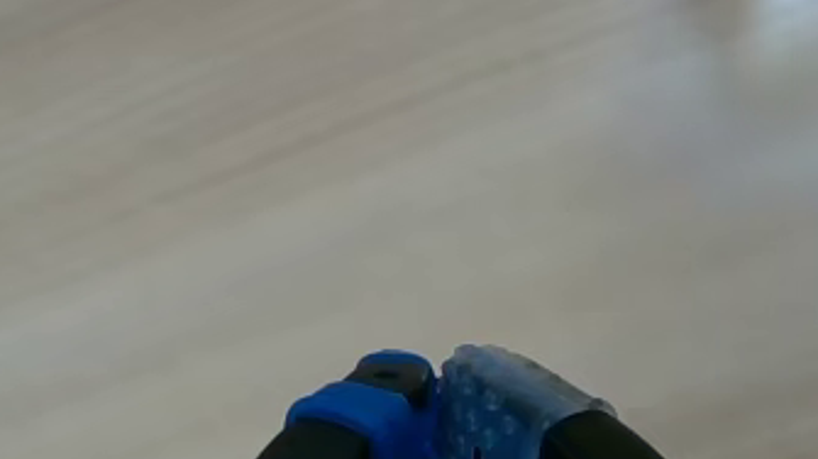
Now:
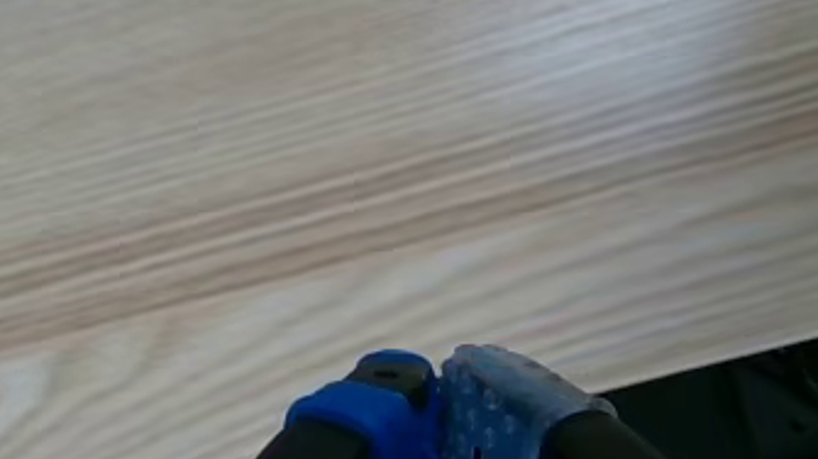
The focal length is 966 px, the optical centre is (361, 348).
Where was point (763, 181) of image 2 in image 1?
out of view
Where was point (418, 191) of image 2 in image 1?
out of view
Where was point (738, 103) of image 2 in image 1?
out of view
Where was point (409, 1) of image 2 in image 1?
out of view
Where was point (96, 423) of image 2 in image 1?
out of view
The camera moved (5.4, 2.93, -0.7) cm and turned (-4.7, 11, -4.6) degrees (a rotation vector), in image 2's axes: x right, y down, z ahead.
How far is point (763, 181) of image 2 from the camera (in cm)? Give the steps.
Same point in image 1: out of view, so can't triangulate
Estimated depth ≈ 18.5 cm
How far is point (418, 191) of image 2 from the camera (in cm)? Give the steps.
Same point in image 1: out of view, so can't triangulate
Estimated depth ≈ 18.9 cm
